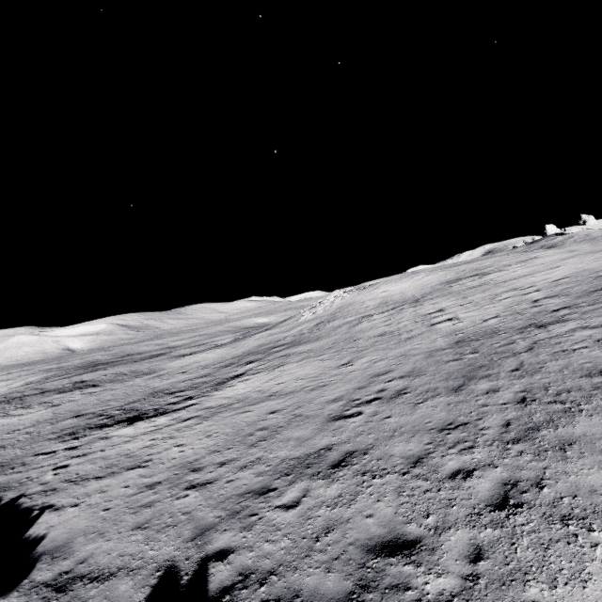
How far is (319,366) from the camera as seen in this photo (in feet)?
63.0

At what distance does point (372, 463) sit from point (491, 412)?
391 centimetres

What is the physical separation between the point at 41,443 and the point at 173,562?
1738 cm

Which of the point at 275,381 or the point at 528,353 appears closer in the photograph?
the point at 528,353

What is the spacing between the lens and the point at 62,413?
25.3 m

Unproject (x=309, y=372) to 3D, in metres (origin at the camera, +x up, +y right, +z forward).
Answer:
(-4.42, 0.55, 18.50)

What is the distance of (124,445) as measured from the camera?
49.8 ft

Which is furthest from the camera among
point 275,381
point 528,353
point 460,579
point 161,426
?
point 275,381

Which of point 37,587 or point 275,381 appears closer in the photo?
point 37,587

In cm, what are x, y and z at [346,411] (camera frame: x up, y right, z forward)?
(-443, 183, 1205)

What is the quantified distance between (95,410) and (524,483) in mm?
27891

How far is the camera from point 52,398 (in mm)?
32219

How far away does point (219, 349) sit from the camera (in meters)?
39.9

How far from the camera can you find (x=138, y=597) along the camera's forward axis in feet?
20.5

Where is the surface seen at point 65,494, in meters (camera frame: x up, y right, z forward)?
(-7.36, -8.97, 11.45)

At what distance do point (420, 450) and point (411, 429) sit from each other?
1108 millimetres

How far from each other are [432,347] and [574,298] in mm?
7890

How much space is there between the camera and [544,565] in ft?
15.6

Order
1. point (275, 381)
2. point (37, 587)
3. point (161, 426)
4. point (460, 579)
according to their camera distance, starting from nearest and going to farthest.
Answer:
1. point (460, 579)
2. point (37, 587)
3. point (161, 426)
4. point (275, 381)

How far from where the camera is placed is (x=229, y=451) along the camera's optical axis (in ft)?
38.2

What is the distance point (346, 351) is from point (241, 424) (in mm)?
9052

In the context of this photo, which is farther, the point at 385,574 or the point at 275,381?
the point at 275,381

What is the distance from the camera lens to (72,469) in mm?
13586
